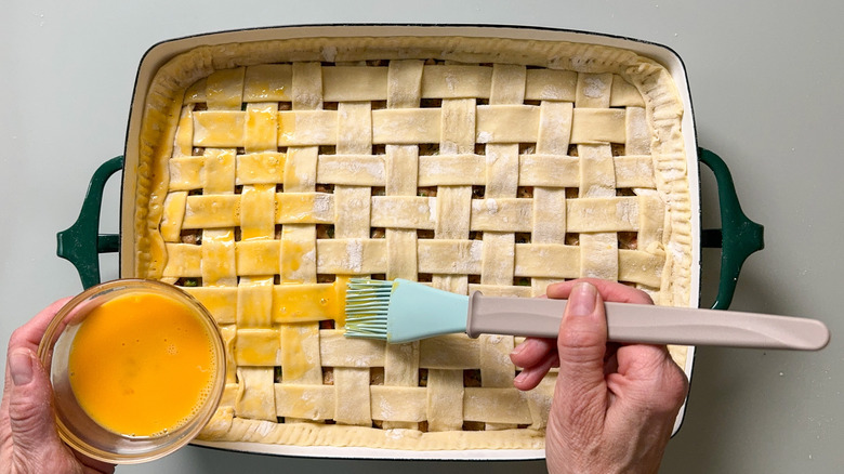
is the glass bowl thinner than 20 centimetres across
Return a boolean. true
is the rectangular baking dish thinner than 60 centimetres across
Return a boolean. true
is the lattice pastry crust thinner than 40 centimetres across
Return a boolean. true
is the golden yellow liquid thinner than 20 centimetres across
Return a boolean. true
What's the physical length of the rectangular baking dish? 38.2 centimetres
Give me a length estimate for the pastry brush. 25.8 centimetres
